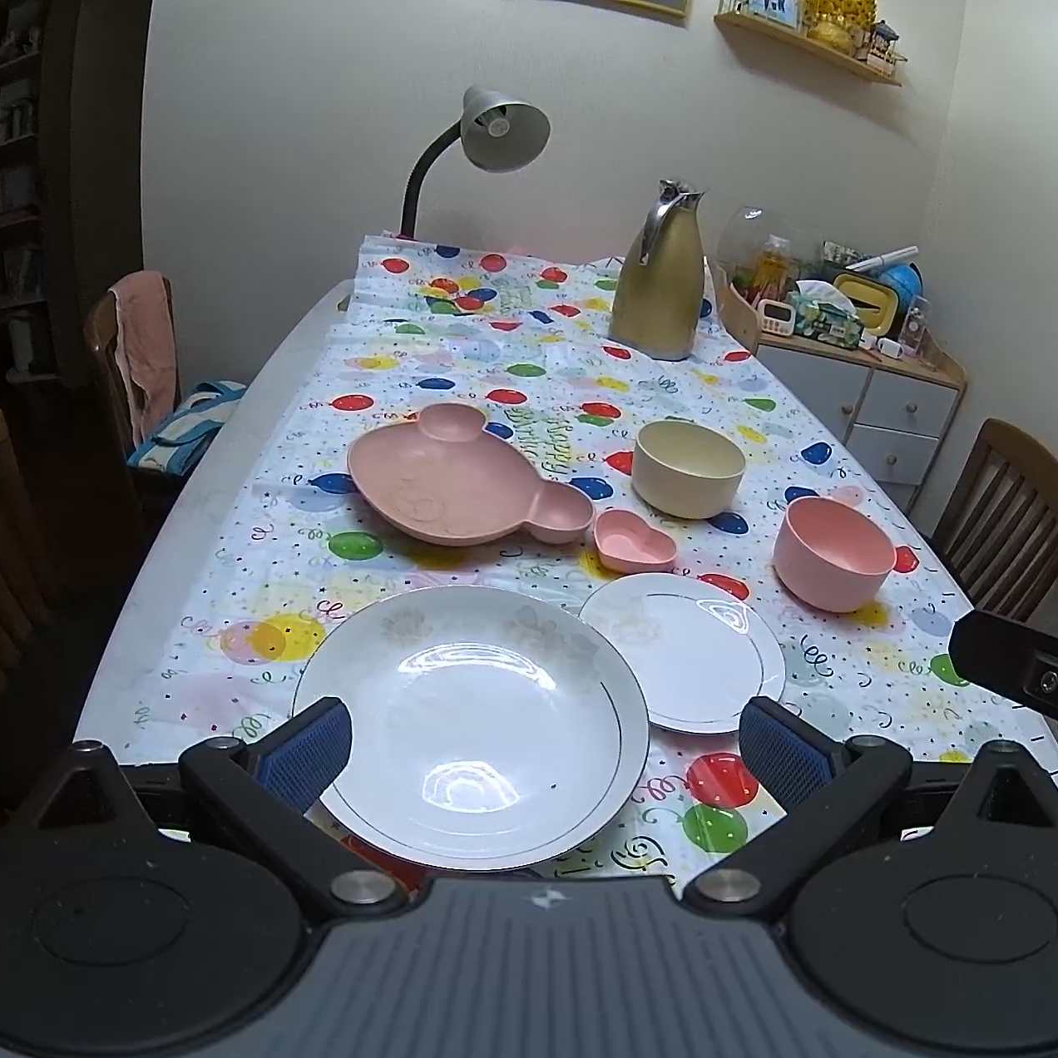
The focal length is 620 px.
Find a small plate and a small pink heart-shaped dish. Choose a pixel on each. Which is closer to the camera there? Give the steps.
Small plate: pixel (699, 651), depth ≈ 43.7 cm
Small pink heart-shaped dish: pixel (629, 546), depth ≈ 52.8 cm
Compare the depths: 43.7 < 52.8
Closer: small plate
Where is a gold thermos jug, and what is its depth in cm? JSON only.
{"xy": [661, 283], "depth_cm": 85.4}
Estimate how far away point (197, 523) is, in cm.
47.3
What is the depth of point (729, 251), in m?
1.143
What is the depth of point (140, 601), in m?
0.395
